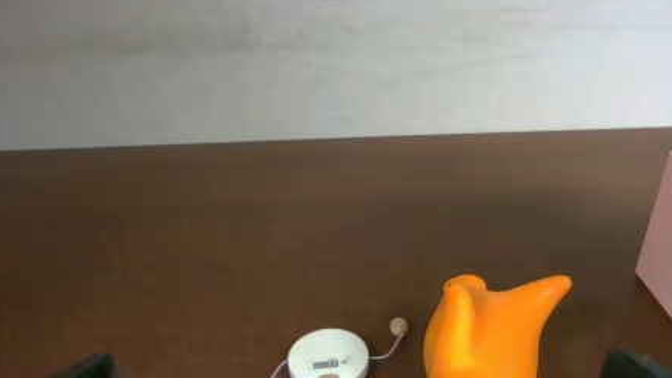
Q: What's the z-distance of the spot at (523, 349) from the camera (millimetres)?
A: Somewhere near 245 millimetres.
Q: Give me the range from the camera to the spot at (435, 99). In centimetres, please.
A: Estimated at 59.7 centimetres.
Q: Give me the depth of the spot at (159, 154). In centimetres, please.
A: About 63.0 centimetres from the camera.
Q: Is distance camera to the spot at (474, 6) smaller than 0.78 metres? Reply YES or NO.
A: YES
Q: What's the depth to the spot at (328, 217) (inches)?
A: 18.5 inches from the camera.
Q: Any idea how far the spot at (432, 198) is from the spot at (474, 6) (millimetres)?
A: Around 227 millimetres, point to point.
